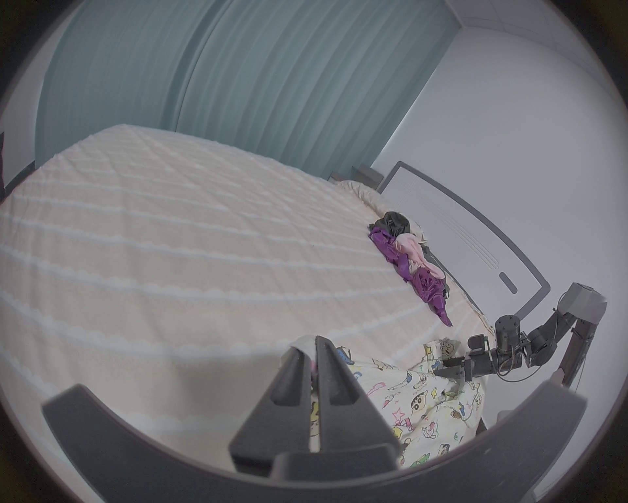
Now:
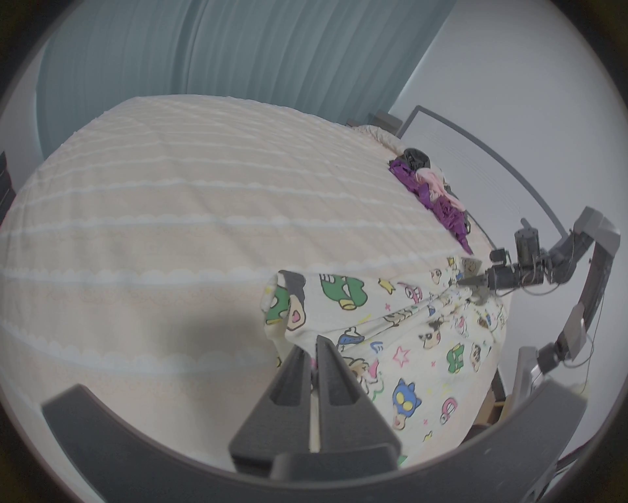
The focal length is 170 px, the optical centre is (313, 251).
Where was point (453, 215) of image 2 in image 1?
[432, 287]
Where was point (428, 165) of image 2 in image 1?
[408, 230]
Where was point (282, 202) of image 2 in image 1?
[243, 320]
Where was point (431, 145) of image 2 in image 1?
[410, 201]
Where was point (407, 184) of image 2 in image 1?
[386, 254]
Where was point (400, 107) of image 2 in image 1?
[382, 162]
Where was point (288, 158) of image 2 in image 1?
[259, 241]
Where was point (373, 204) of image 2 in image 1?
[349, 297]
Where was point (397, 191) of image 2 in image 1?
[376, 267]
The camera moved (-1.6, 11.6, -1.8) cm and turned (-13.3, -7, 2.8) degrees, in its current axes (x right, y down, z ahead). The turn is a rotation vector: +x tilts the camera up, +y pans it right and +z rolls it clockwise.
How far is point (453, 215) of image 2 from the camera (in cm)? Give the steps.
Match in image 1: (432, 287)
Lens distortion: too large to triangulate
Depth by eye ≈ 49.8 cm
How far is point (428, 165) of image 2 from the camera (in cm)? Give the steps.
Match in image 1: (408, 230)
Lens distortion: too large to triangulate
Depth by eye ≈ 64.1 cm
